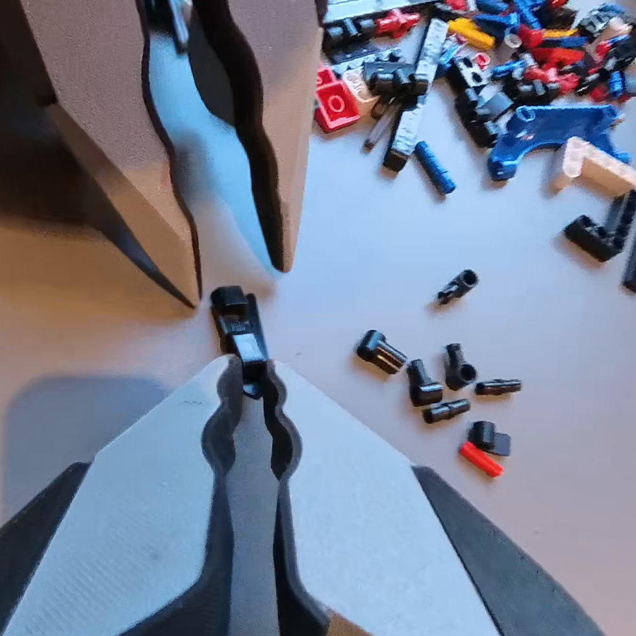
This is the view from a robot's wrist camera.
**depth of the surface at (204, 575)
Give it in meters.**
Approximately 0.067 m.

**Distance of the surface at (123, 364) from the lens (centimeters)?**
Approximately 14.9 cm.

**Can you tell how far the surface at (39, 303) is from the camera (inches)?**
Approximately 5.8 in.

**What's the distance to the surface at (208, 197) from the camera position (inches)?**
Approximately 7.4 in.

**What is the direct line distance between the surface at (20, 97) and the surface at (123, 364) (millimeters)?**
Approximately 99 mm.

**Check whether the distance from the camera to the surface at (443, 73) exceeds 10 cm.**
Yes.

